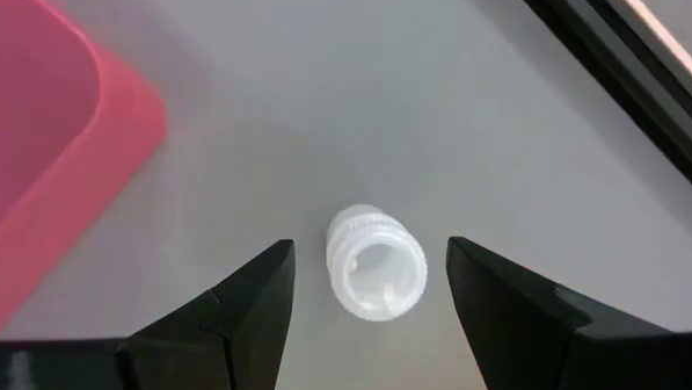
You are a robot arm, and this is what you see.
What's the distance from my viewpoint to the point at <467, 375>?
About 182 mm.
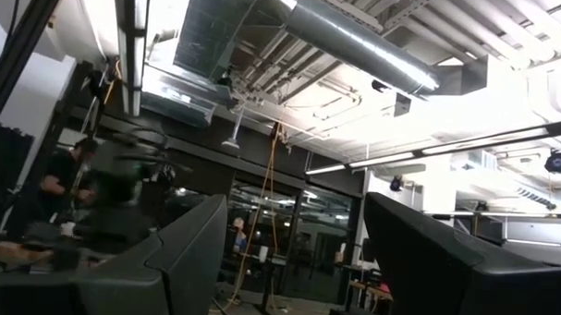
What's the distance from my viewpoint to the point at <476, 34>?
About 2248 mm.
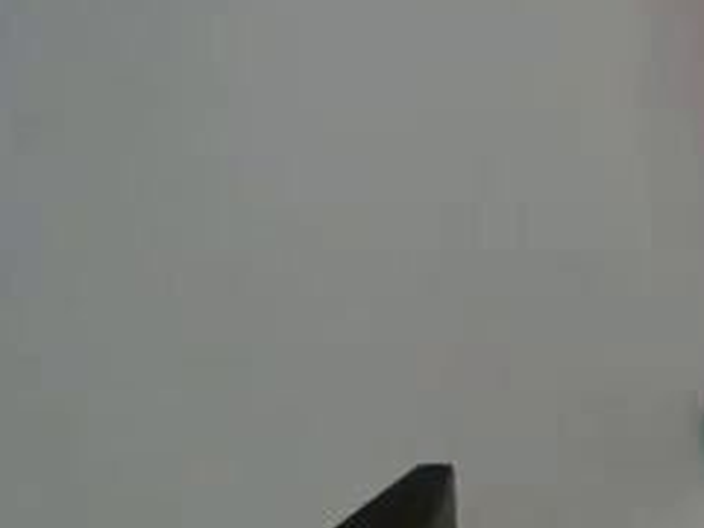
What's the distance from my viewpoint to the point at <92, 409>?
About 253 mm.
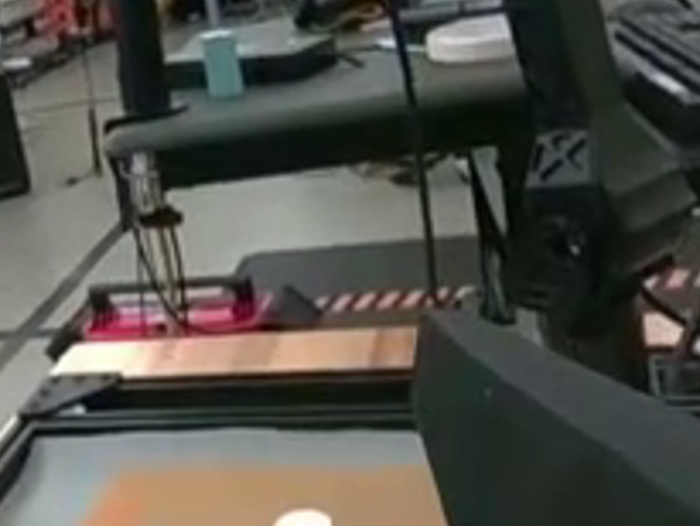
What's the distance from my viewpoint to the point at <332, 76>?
About 1074 mm.
